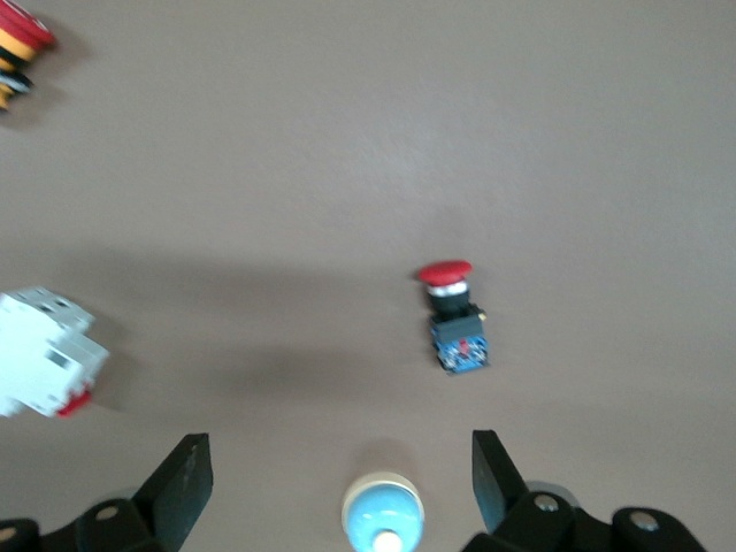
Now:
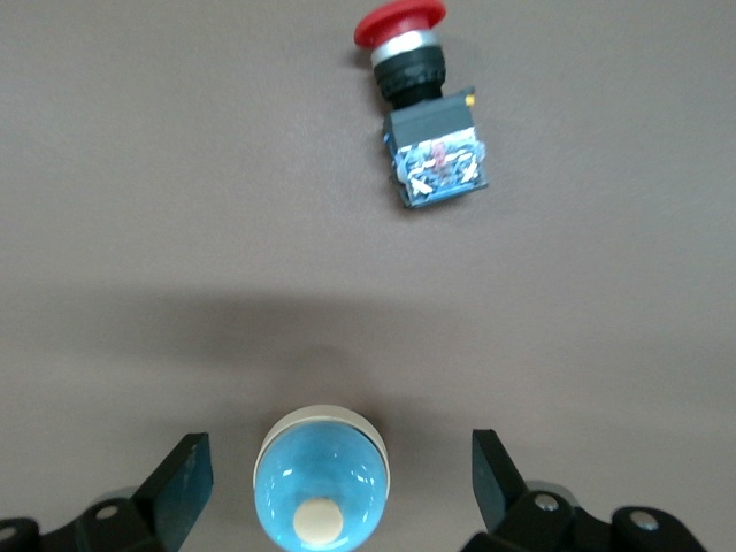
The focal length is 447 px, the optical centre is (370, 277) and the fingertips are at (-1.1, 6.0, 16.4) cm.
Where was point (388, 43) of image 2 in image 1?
[438, 287]
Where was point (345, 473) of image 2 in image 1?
[398, 515]
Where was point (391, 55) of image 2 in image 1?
[439, 295]
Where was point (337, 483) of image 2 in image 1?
[395, 522]
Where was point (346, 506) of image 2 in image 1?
[400, 534]
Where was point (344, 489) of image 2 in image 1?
[399, 525]
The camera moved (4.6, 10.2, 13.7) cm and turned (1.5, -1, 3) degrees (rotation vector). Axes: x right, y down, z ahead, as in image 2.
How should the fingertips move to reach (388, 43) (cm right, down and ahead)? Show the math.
In image 1: (438, 287)
Lens distortion: small
Corrected for the turn = (438, 287) rotated by (-1.5, 1, -3) degrees = (447, 295)
Disparity in y = 295 - 43 = 252 px
Pixels from centre = 295 - 277 = 18 px
Depth = (focal length * move down - pixels from centre * move ahead) / disparity = (447 * 10.2 - 18 * 13.7) / 252 = (4559.4 - 246.6) / 252 = 4312.8 / 252 = 17.1 cm
Right of the camera = (x - centre x) * depth / focal length = (388 - 370) * 17.1 / 447 = 0.7 cm
Down from the camera = (y - centre y) * depth / focal length = (43 - 277) * 17.1 / 447 = -9.0 cm
Offset = (right, down, depth) - fingertips = (0.7, -9.0, 17.1) - (-1.1, 6.0, 16.4) = (1.8, -15.0, 0.7) cm
Between the fingers? no
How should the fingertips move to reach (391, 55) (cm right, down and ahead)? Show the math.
In image 1: (439, 295)
Lens distortion: small
Corrected for the turn = (439, 295) rotated by (-1.5, 1, -3) degrees = (448, 303)
Disparity in y = 303 - 55 = 248 px
Pixels from centre = 303 - 277 = 26 px
Depth = (focal length * move down - pixels from centre * move ahead) / disparity = (447 * 10.2 - 26 * 13.7) / 248 = (4559.4 - 356.2) / 248 = 4203.2 / 248 = 16.9 cm
Right of the camera = (x - centre x) * depth / focal length = (391 - 370) * 16.9 / 447 = 0.8 cm
Down from the camera = (y - centre y) * depth / focal length = (55 - 277) * 16.9 / 447 = -8.4 cm
Offset = (right, down, depth) - fingertips = (0.8, -8.4, 16.9) - (-1.1, 6.0, 16.4) = (1.9, -14.4, 0.5) cm
Between the fingers? no
